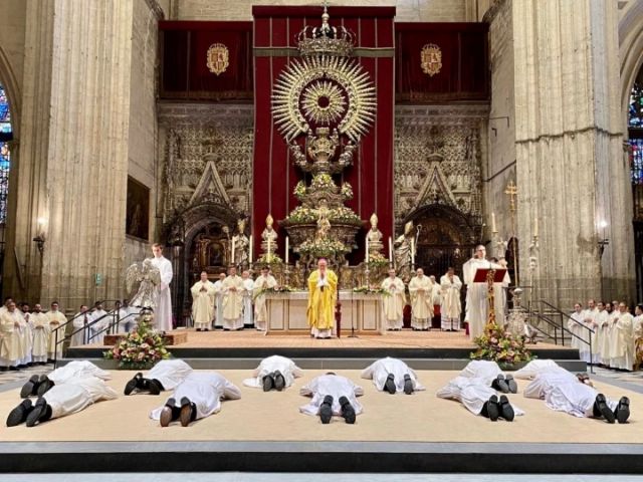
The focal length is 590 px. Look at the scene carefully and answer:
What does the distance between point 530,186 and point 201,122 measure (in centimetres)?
1200

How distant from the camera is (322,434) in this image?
18.7 ft

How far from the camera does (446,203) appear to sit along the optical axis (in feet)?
69.3

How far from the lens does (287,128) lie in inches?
781

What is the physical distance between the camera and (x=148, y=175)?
20391mm

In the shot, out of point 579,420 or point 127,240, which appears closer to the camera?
point 579,420

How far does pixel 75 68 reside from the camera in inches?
606

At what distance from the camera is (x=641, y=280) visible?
20.2 metres

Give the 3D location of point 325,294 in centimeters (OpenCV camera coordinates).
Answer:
(7, 111, 1221)

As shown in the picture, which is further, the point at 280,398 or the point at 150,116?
the point at 150,116

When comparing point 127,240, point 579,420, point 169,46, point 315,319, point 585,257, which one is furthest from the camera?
point 169,46

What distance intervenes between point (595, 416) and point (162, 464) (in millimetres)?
4638

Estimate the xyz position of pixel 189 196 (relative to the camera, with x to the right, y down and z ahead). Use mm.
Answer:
(-4792, -1622, 21375)

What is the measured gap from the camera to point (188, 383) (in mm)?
6547

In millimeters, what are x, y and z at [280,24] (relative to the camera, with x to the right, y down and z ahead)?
(-1398, -7440, 20250)

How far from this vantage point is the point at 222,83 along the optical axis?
21.2 metres

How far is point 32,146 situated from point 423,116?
43.0 ft

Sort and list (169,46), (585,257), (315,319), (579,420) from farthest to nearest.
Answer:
(169,46) > (585,257) > (315,319) > (579,420)

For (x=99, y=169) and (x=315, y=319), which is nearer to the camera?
(x=315, y=319)

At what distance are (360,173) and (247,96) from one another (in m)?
5.05

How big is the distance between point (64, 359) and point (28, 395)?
3029 millimetres

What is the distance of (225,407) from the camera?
7004 mm

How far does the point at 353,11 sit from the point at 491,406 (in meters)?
17.1
